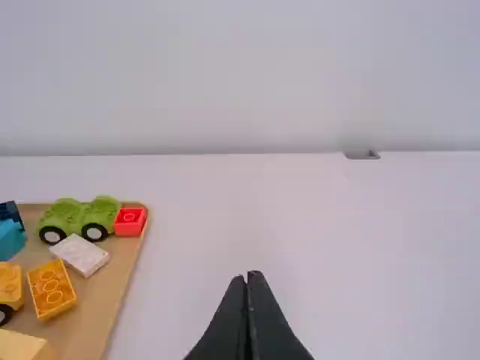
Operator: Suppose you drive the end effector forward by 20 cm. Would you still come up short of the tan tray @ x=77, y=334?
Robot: No
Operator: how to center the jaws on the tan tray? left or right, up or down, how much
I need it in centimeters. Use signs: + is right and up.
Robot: [-15.5, -16.8]
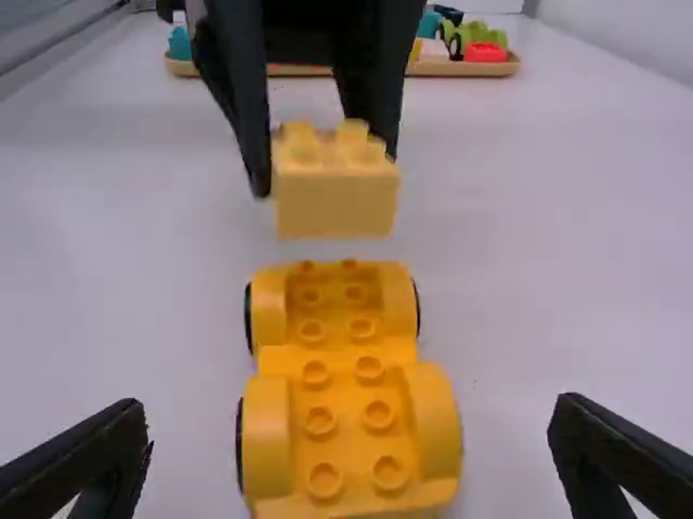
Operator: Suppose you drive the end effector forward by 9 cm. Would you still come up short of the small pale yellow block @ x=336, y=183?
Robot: No
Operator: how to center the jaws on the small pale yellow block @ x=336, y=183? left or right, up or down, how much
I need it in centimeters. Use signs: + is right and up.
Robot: [-0.4, 4.5]
